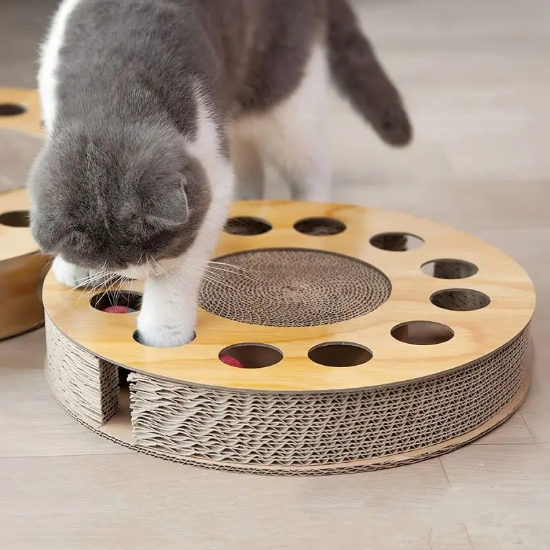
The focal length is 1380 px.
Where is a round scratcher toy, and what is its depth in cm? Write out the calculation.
Pixel: (308, 346)
Endpoints: (50, 377), (531, 315)
Apparent size = sqrt((531 - 50)^2 + (377 - 315)^2) = 485 px
Real size ≈ 31.7 cm
Distance from the camera = focal length * real size / apparent size = 1380 * 31.7 / 485 = 90.2 cm
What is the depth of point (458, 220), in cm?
124.2
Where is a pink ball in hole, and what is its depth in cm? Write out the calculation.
Pixel: (118, 309)
Endpoints: (102, 310), (135, 310)
Apparent size = 135 - 102 = 33 px
Real size ≈ 2.3 cm
Distance from the camera = focal length * real size / apparent size = 1380 * 2.3 / 33 = 96.2 cm
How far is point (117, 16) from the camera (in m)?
0.884
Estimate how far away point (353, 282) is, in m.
0.988
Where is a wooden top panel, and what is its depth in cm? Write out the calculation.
Pixel: (359, 328)
Endpoints: (67, 335), (531, 287)
Apparent size = sqrt((531 - 67)^2 + (335 - 287)^2) = 466 px
Real size ≈ 30.9 cm
Distance from the camera = focal length * real size / apparent size = 1380 * 30.9 / 466 = 91.5 cm
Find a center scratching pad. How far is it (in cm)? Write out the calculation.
Pixel: (293, 288)
Endpoints: (202, 288), (390, 288)
Apparent size = 390 - 202 = 188 px
Real size ≈ 13.4 cm
Distance from the camera = focal length * real size / apparent size = 1380 * 13.4 / 188 = 98.4 cm
